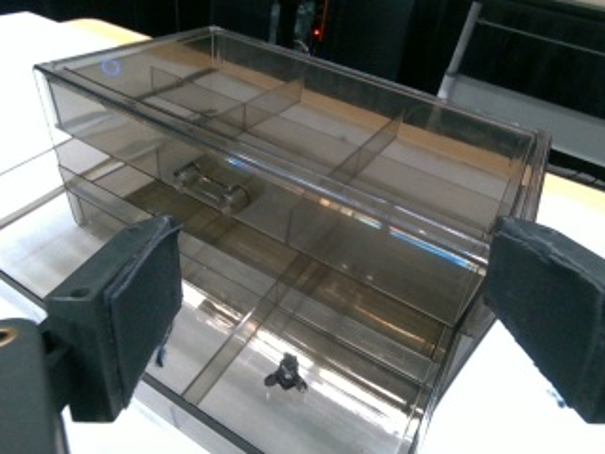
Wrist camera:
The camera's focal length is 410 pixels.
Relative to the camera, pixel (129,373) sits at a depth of 71 millimeters.
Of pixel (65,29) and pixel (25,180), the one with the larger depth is pixel (65,29).
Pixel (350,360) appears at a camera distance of 217 millimeters.
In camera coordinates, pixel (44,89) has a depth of 205 millimeters.
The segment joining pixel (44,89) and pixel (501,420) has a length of 285 millimeters.
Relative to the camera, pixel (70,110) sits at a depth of 203 millimeters.
